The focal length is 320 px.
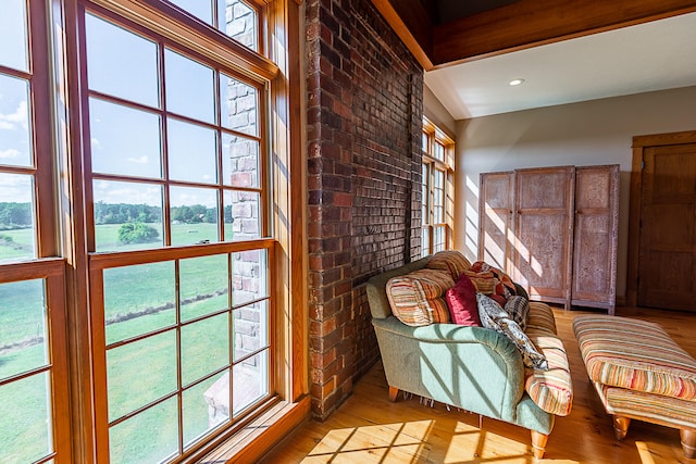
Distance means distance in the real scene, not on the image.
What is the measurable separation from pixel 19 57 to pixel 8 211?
17.6 inches

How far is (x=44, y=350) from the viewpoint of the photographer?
38.2 inches

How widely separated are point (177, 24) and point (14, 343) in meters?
1.21

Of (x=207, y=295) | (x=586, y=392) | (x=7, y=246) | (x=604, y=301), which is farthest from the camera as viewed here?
(x=604, y=301)

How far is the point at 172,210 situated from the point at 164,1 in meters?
0.78

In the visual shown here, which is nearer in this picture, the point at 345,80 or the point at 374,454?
the point at 374,454

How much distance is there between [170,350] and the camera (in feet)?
4.29

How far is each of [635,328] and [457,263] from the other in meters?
1.27

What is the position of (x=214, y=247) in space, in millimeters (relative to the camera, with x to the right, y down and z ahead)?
(-610, 70, 1466)

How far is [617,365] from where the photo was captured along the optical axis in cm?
171

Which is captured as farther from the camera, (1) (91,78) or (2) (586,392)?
(2) (586,392)

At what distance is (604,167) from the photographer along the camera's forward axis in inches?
153

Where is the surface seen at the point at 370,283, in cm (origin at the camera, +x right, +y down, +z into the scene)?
(14, 33, 208)

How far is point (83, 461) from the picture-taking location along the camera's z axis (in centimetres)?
103

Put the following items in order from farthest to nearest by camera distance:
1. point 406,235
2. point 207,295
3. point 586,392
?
point 406,235 → point 586,392 → point 207,295

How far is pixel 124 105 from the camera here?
3.79 ft

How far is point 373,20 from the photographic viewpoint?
7.64ft

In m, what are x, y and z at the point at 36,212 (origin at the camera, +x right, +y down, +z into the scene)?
(-0.93, -0.06, 0.95)

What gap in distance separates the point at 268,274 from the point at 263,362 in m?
0.50

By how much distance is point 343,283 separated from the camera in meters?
2.05

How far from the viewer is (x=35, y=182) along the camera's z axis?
37.4 inches

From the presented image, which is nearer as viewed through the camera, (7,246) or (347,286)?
(7,246)

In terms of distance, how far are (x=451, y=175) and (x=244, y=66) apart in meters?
4.32
